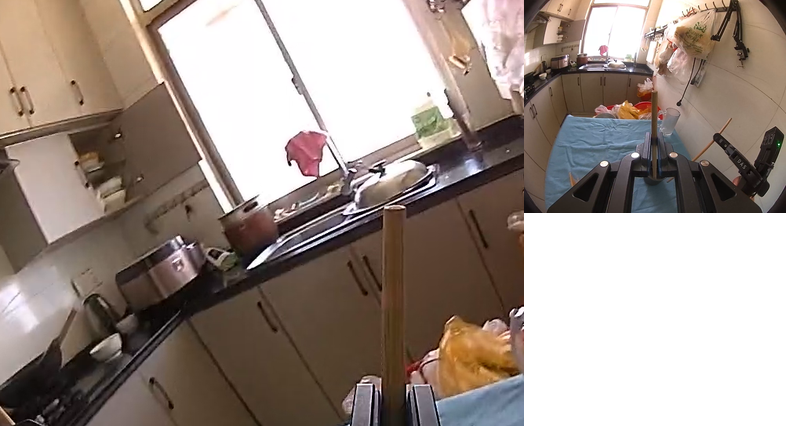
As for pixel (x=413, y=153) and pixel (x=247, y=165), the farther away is pixel (x=247, y=165).
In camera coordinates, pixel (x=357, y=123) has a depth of 204 cm.
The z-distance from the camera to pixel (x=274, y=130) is 222 cm.
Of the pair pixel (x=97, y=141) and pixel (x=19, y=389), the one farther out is pixel (x=97, y=141).
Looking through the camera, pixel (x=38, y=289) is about 195 cm away.
